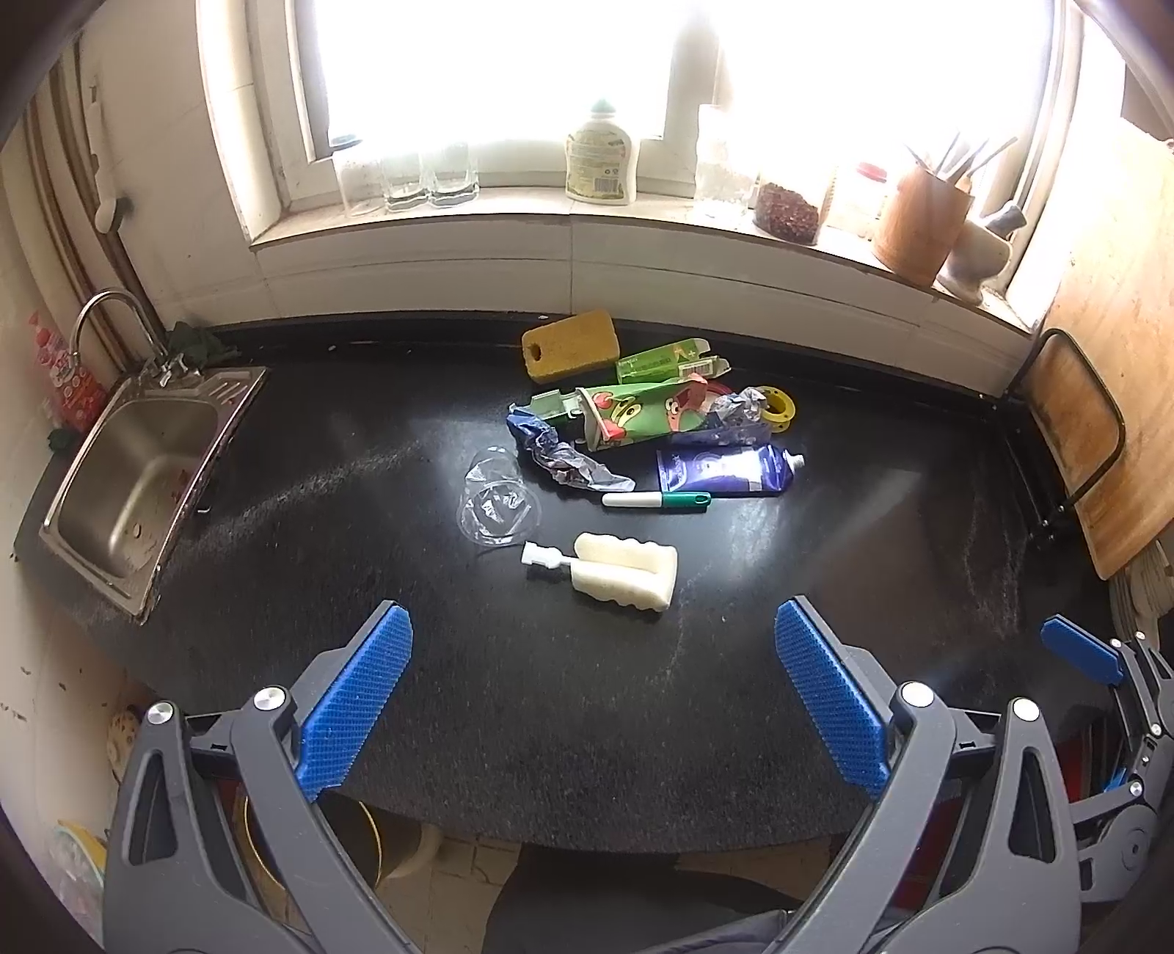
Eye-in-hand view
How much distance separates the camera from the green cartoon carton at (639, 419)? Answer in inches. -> Roughly 15.9 in from the viewpoint.
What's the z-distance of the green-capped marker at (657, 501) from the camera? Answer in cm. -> Around 40.1 cm.
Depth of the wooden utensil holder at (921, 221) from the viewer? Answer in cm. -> Approximately 32.8 cm.
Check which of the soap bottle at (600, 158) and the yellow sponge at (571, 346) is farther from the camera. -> I think the yellow sponge.
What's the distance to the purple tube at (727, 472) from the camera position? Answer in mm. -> Around 421 mm.
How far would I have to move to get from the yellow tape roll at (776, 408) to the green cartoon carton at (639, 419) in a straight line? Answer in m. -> It comes to 0.189 m.
